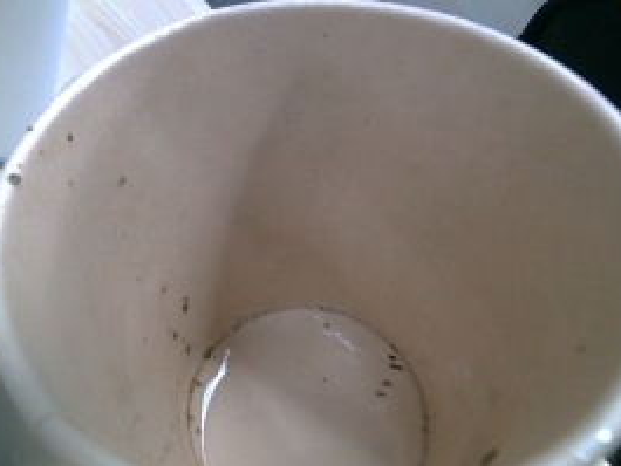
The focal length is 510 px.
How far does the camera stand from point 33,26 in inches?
7.66

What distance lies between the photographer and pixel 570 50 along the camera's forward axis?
803 millimetres

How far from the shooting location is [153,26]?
412 millimetres

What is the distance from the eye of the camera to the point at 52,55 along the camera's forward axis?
8.63 inches

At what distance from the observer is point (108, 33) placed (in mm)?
386

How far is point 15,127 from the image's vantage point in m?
0.223

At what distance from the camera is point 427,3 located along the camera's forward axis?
1.494 metres
